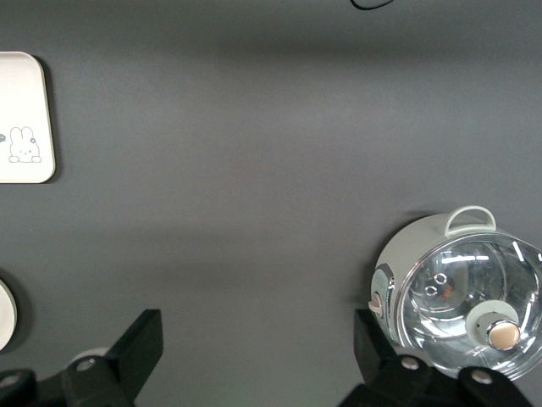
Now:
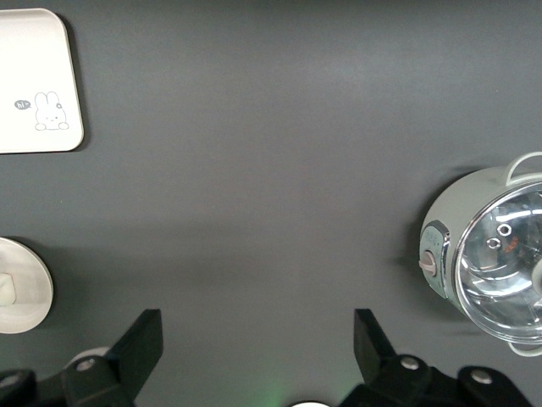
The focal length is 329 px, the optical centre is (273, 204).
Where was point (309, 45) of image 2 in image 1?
[271, 94]
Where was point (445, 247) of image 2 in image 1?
[390, 290]
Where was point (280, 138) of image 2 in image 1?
[242, 179]
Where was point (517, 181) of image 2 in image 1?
[454, 232]
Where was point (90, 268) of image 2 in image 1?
[56, 295]
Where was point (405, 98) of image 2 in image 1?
[360, 146]
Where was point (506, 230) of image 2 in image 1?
[442, 279]
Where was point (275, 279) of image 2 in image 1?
[236, 312]
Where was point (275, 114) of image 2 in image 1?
[238, 156]
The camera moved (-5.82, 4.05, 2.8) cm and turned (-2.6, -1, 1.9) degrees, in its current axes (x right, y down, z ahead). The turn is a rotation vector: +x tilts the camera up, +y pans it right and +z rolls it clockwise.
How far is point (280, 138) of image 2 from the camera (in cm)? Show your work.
Match in image 1: (242, 179)
Lens distortion: small
Without the rotation = (242, 179) rotated by (2.6, 1, -1.9) degrees = (247, 165)
Disparity in x = 247 - 280 = -33 px
Pixels from centre = 247 - 273 = -26 px
Depth = (focal length * move right - pixels from centre * move ahead) / disparity = (329 * (-5.82) - (-26) * 2.8) / (-33) = (-1914.78 - (-72.8)) / (-33) = -1841.98 / (-33) = 55.8 cm
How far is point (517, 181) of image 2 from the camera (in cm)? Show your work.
Match in image 1: (454, 232)
Lens distortion: small
Without the rotation = (454, 232) rotated by (2.6, 1, -1.9) degrees = (462, 211)
Disparity in x = 462 - 517 = -55 px
Pixels from centre = 462 - 273 = 189 px
Depth = (focal length * move right - pixels from centre * move ahead) / disparity = (329 * (-5.82) - 189 * 2.8) / (-55) = (-1914.78 - 529.2) / (-55) = -2443.98 / (-55) = 44.4 cm
